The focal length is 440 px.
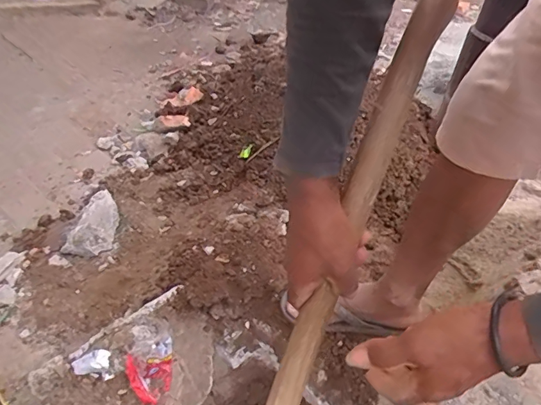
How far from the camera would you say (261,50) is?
174.1cm

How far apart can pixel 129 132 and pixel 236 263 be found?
666 millimetres

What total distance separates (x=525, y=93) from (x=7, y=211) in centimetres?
100.3

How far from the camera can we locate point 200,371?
77.0 centimetres

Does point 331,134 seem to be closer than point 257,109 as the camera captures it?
Yes

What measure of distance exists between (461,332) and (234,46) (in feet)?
5.586

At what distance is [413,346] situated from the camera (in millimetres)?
327

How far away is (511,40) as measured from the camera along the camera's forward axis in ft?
1.571

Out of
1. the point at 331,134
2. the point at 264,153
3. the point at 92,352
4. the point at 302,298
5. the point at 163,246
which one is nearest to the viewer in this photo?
the point at 331,134

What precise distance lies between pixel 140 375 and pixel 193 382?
0.122m

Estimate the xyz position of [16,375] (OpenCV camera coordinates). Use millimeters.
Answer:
(-411, 279, 709)

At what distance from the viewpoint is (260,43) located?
178.1cm

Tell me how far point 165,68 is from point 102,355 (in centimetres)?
125.8

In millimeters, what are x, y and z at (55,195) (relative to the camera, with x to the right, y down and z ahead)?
(-515, -16, 1049)

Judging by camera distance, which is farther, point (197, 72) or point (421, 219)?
point (197, 72)

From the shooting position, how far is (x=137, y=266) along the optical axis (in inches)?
34.65

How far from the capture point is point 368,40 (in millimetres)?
377

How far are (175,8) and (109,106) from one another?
0.904 m

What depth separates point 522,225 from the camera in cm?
89.8

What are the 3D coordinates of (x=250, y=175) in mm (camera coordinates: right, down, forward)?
(-46, -62, 1002)

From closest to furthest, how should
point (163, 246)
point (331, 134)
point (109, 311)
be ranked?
point (331, 134)
point (109, 311)
point (163, 246)

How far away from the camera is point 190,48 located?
1786 millimetres
